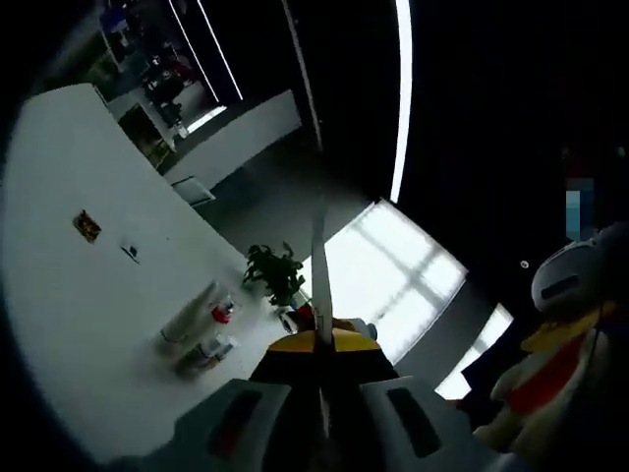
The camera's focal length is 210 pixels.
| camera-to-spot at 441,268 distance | 2.48 m |
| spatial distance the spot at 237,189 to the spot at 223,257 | 2.73 m |
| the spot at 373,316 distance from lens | 2.35 m |
